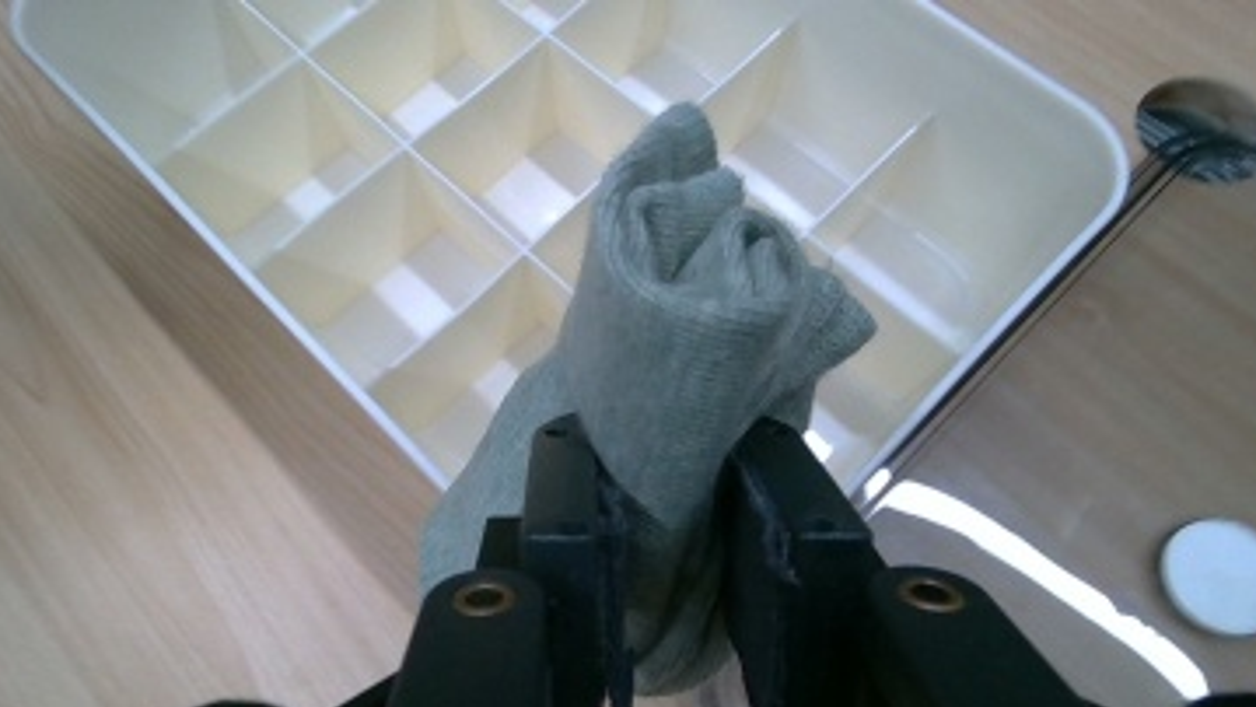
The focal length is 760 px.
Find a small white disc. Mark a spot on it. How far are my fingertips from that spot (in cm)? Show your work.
Where the fingertips would meet: at (653, 478), depth ≈ 11.2 cm
Small white disc: at (1226, 575), depth ≈ 23.8 cm
Ahead = object depth - fingertip depth = 23.8 - 11.2 = 12.6 cm
Right of the fingertips ≈ 19.1 cm
Down from the fingertips ≈ 4.0 cm
Straight-line distance = √(ahead² + right² + down²) = √(12.6² + 19.1² + 4.0²) = 23.2 cm
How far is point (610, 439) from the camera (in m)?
0.090
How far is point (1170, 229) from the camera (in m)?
0.278
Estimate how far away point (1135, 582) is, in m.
0.241
